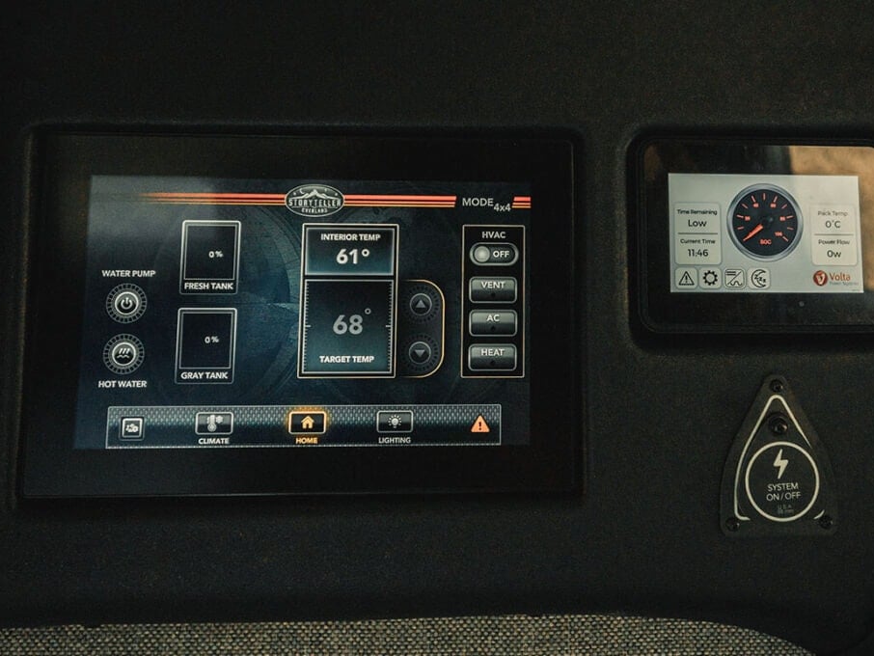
I'm curious how wide the off toggle button at pixel <781, 481> is.
(1) 3.9 cm (2) 1.9 cm (3) 0.9 cm
Answer: (1)
What's the physical length of the recessed screen housing at pixel <299, 315>?
(1) 26.6 cm (2) 10.5 cm (3) 42.3 cm (4) 16.7 cm
Answer: (1)
Figure out the length of the black bezel around screen at pixel <293, 463>.
(1) 26.6 cm (2) 53.4 cm
Answer: (1)
